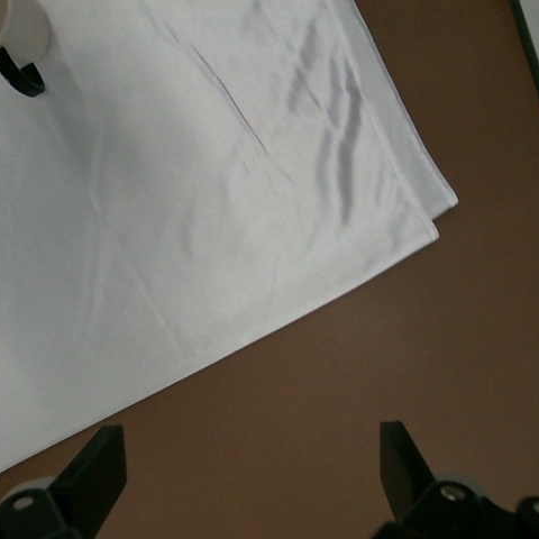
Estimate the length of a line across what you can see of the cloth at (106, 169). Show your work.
Physical span ≈ 39.0 cm
Endpoints: (47, 55), (209, 363)
Span in pixels = √((209 − 47)² + (363 − 55)²) = 348 px
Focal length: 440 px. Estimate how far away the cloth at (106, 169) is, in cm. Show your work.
Distance = focal length × physical span ÷ span in pixels = 440 × 39.0 ÷ 348 = 49.3 cm
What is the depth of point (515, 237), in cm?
53.8
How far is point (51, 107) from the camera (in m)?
0.472
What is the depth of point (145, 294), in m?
0.517
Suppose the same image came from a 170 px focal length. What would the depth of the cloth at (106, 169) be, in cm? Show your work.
Distance = focal length × physical span ÷ span in pixels = 170 × 39.0 ÷ 348 = 19.1 cm
